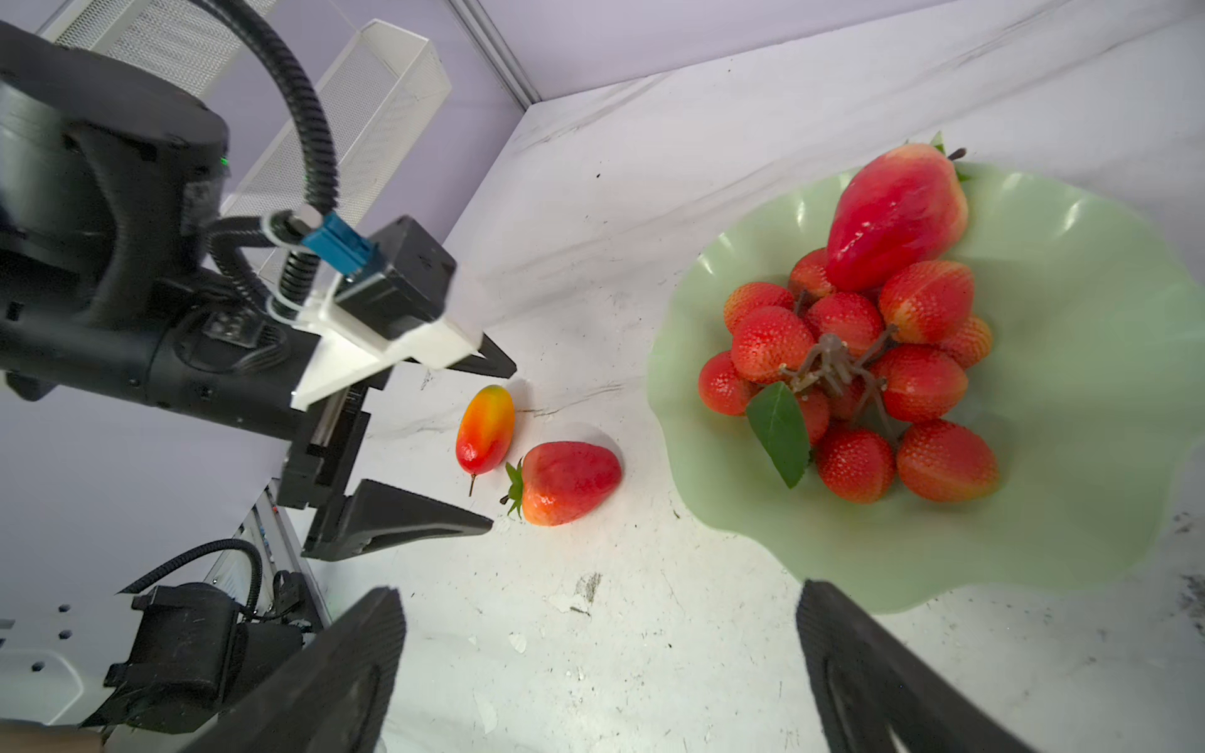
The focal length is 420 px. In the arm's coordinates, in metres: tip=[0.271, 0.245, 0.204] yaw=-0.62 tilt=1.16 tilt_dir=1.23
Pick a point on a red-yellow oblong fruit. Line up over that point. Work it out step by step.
Red-yellow oblong fruit: pixel (901, 205)
Where the gripper would land: (778, 648)
Error right in the image ≈ 0.117 m
Error up in the image ≈ 0.161 m
Image right, in the arm's axes = (cos(yaw), sin(yaw)) = (cos(-0.62), sin(-0.62)) = (0.814, -0.581)
Image up, in the arm's axes = (-sin(yaw), cos(yaw)) = (0.581, 0.814)
Move = error right × image right + error up × image up = 0.117 × (0.814, -0.581) + 0.161 × (0.581, 0.814) = (0.189, 0.063) m
Goal = tip + move = (0.271, 0.245) + (0.189, 0.063) = (0.460, 0.308) m
Length of the move = √(0.189² + 0.063²) = 0.199 m
Lined up before moving (within 0.02 m)? 0.199 ≥ 0.02, so no
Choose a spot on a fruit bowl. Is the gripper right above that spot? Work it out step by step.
Fruit bowl: pixel (1086, 398)
Where the gripper would land: (778, 648)
Error right in the image ≈ 0.152 m
Error up in the image ≈ 0.076 m
Image right, in the arm's axes = (cos(yaw), sin(yaw)) = (cos(-0.62), sin(-0.62)) = (0.814, -0.581)
Image up, in the arm's axes = (-sin(yaw), cos(yaw)) = (0.581, 0.814)
Move = error right × image right + error up × image up = 0.152 × (0.814, -0.581) + 0.076 × (0.581, 0.814) = (0.168, -0.026) m
Goal = tip + move = (0.271, 0.245) + (0.168, -0.026) = (0.439, 0.219) m
Length of the move = √(0.168² + (-0.026)²) = 0.170 m
Lined up (within 0.02 m)? 0.170 ≥ 0.02, so no
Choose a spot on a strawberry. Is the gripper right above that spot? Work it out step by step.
Strawberry: pixel (947, 461)
Where the gripper would land: (778, 648)
Error right in the image ≈ 0.098 m
Error up in the image ≈ 0.061 m
Image right, in the arm's axes = (cos(yaw), sin(yaw)) = (cos(-0.62), sin(-0.62)) = (0.814, -0.581)
Image up, in the arm's axes = (-sin(yaw), cos(yaw)) = (0.581, 0.814)
Move = error right × image right + error up × image up = 0.098 × (0.814, -0.581) + 0.061 × (0.581, 0.814) = (0.115, -0.007) m
Goal = tip + move = (0.271, 0.245) + (0.115, -0.007) = (0.386, 0.238) m
Length of the move = √(0.115² + (-0.007)²) = 0.115 m
Lined up (within 0.02 m)? 0.115 ≥ 0.02, so no
